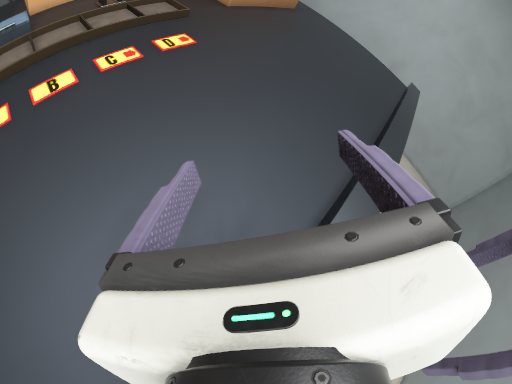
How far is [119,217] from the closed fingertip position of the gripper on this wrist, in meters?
0.205

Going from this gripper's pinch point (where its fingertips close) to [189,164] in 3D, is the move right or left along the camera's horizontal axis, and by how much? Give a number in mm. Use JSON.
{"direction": "left", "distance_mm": 67}

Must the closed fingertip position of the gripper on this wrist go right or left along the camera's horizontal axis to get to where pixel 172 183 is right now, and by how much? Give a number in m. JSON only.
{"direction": "left", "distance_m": 0.072}

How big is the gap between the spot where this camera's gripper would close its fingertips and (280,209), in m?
0.173

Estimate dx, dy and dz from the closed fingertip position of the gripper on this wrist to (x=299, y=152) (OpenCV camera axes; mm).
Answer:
(73, -44, 235)

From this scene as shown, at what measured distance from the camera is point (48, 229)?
220 millimetres

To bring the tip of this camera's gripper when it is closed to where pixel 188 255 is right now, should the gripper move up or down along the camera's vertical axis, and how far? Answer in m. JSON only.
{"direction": "down", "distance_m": 0.053}

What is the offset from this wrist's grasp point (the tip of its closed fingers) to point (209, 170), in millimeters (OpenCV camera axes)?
(-79, -2, 145)

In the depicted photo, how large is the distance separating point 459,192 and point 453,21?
1.727 m

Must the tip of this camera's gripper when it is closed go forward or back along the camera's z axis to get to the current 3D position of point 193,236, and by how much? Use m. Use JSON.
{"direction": "forward", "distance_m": 0.091}

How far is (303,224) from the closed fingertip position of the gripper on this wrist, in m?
0.195

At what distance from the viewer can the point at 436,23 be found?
1244 mm

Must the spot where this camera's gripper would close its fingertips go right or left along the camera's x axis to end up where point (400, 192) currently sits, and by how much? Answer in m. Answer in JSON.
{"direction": "right", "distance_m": 0.060}

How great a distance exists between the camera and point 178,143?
0.351 m

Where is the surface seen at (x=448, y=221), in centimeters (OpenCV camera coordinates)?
(7.9, 1.2, 7.5)

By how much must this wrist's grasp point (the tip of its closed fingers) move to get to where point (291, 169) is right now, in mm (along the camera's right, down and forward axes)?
(53, -9, 207)

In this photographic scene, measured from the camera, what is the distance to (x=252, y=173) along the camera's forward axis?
1.238ft

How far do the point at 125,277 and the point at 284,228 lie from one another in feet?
0.963

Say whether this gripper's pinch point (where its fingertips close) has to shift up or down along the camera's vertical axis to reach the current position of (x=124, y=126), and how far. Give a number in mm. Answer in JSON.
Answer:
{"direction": "up", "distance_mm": 74}

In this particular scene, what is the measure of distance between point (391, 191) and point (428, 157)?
259.1 cm
